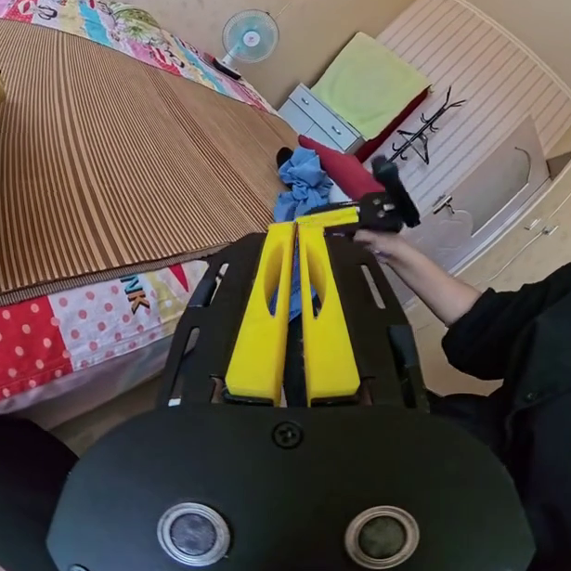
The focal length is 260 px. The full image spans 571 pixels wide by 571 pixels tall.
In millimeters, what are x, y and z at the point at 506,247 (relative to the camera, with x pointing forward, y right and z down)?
(1595, 1721, -211)

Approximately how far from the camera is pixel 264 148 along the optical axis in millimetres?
1080

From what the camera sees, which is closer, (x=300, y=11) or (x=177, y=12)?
(x=177, y=12)

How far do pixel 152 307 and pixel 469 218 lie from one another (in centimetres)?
315.2

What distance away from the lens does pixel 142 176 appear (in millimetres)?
482

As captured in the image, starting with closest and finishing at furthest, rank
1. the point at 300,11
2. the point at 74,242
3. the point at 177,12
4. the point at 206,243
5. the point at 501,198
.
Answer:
the point at 74,242, the point at 206,243, the point at 177,12, the point at 300,11, the point at 501,198

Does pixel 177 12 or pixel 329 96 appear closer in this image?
pixel 177 12

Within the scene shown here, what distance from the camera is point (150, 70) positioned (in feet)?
2.618

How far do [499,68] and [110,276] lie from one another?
4.101 meters

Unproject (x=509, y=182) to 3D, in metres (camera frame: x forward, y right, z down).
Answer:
(2.154, 2.565, -1.043)

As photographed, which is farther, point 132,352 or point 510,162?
point 510,162

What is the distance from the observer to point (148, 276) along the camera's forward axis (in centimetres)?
38.9

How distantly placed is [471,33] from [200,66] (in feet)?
11.326

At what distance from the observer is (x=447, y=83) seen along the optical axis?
2155mm

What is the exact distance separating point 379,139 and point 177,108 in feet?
8.898

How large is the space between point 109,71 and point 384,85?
9.627 feet

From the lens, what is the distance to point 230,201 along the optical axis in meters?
0.661

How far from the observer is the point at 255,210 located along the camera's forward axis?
2.343 ft

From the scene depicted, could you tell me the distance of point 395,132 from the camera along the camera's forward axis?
264.9 centimetres

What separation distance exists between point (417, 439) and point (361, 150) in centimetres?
328.1

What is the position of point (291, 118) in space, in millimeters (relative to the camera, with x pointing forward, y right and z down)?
(2693, 59, -1964)

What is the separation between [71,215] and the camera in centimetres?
32.8

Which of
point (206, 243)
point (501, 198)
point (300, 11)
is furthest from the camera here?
point (501, 198)
